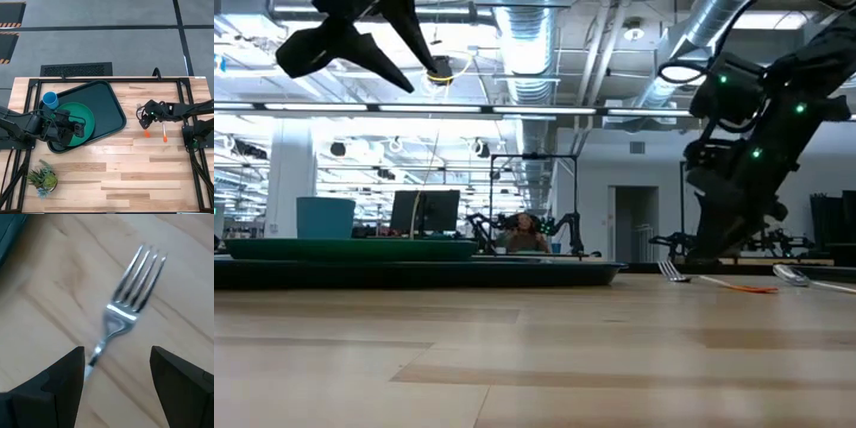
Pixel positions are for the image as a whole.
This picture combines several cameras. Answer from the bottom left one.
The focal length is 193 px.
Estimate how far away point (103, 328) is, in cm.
15.5
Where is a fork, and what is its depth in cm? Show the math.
Pixel: (136, 279)
Edge pixels: (85, 379), (156, 249)
Size in pixels = sqrt((156 - 85)^2 + (379 - 249)^2) = 148 px
Actual size: about 12.9 cm
Depth = focal length * actual size / size in pixels = 193 * 12.9 / 148 = 16.8 cm
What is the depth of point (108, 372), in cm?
14.4
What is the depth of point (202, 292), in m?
0.159
